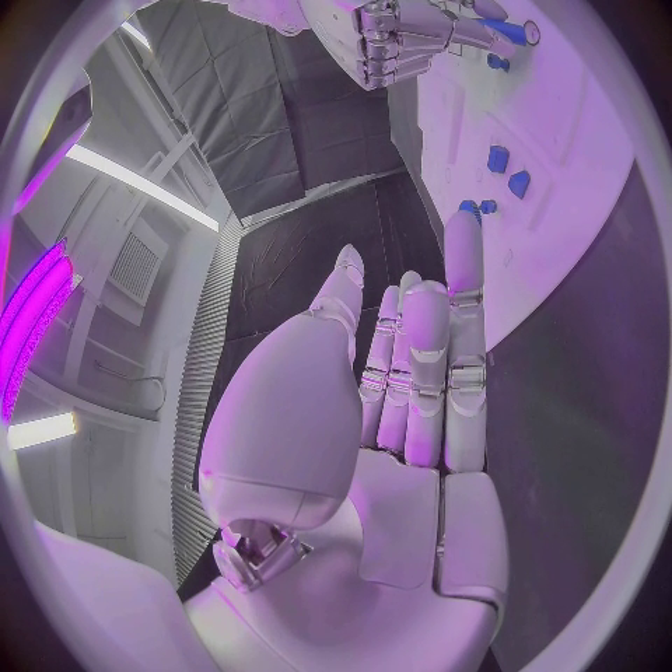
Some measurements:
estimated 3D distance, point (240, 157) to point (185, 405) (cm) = 155.6
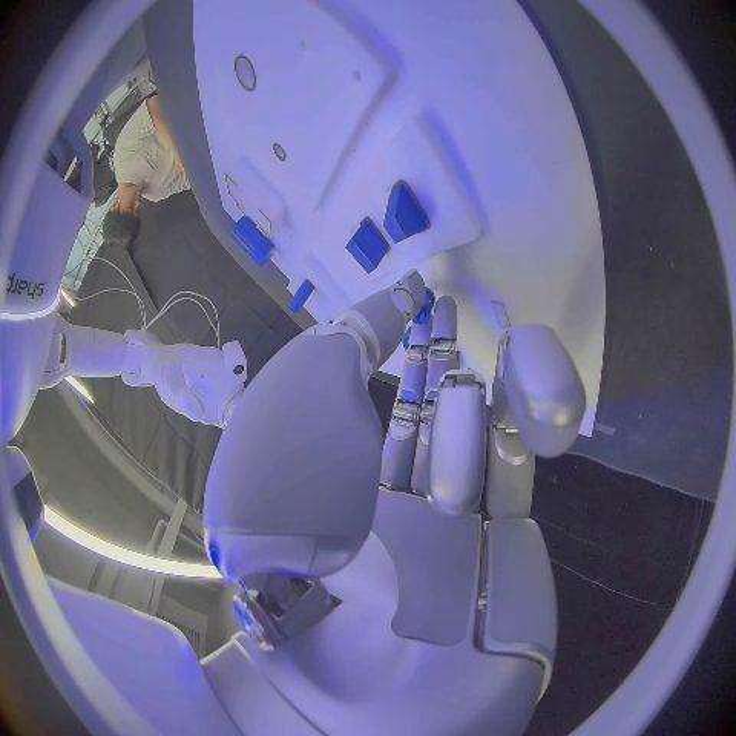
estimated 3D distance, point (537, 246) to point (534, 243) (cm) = 0.2
